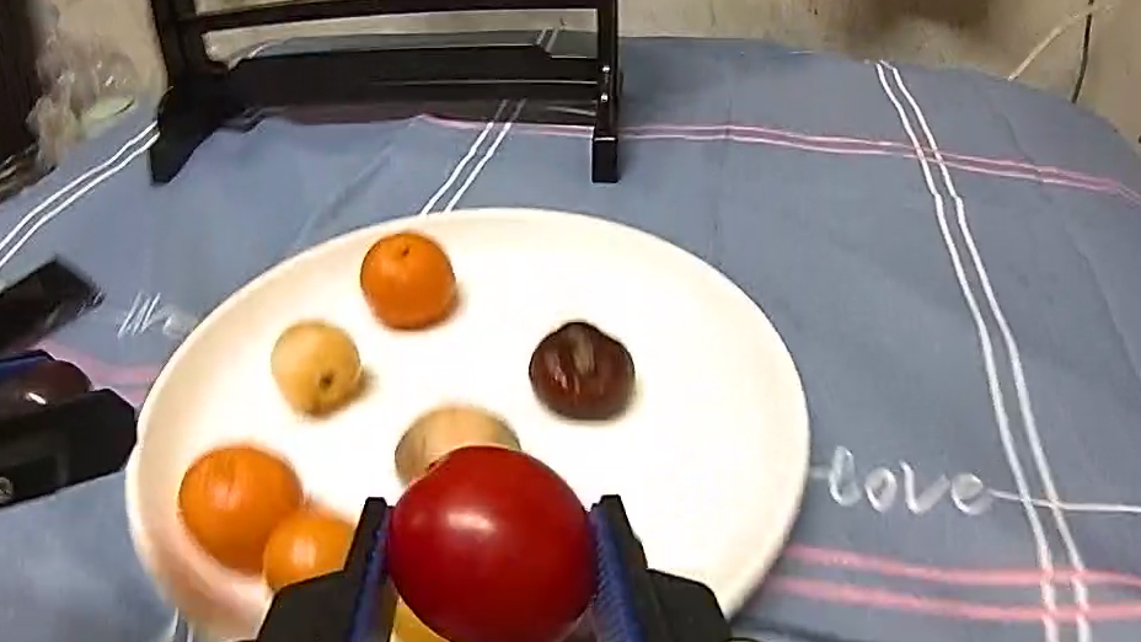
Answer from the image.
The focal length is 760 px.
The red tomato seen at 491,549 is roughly 31 millimetres across.
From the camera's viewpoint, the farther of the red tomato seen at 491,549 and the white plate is the white plate.
